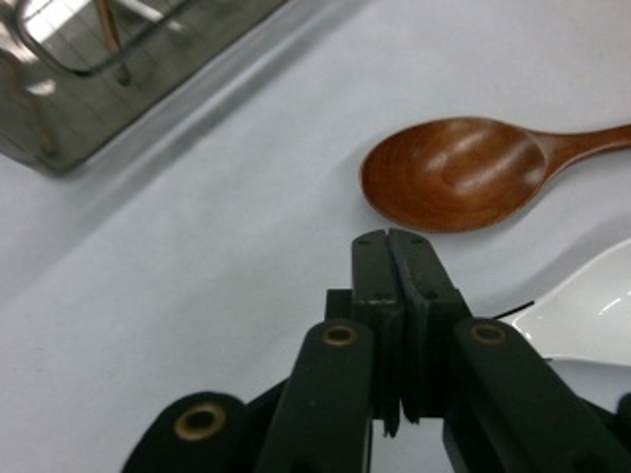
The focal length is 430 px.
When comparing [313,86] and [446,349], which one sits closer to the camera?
[446,349]

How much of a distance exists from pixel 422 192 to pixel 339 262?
38 mm

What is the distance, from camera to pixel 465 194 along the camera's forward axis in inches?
5.61

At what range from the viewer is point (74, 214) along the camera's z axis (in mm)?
164

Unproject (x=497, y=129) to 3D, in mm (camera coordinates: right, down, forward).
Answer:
(64, -37, 145)

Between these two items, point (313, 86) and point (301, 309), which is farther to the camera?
point (313, 86)

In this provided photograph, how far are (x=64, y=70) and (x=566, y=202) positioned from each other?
17.2 centimetres

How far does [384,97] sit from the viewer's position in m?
0.166

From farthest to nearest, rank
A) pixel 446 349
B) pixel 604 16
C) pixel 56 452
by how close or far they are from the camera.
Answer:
pixel 604 16 → pixel 56 452 → pixel 446 349

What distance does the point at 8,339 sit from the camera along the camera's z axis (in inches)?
6.09

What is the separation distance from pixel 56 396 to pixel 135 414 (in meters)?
0.027

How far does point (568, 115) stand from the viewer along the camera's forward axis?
6.20 inches

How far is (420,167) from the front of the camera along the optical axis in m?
0.145

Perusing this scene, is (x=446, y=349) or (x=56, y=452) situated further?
(x=56, y=452)

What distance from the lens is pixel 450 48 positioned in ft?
0.554

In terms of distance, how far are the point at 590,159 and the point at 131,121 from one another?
174 millimetres

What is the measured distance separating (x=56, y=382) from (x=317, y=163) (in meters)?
0.116

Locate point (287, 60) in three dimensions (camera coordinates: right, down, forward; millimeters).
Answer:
(-11, -70, 173)

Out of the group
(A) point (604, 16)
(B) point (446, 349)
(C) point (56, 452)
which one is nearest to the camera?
(B) point (446, 349)

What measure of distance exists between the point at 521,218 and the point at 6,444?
18.8cm

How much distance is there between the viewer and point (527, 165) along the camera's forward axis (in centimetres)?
14.2

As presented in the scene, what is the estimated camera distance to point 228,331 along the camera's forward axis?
0.149m

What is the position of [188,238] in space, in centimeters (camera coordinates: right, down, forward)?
(-4.5, 0.1, 15.8)
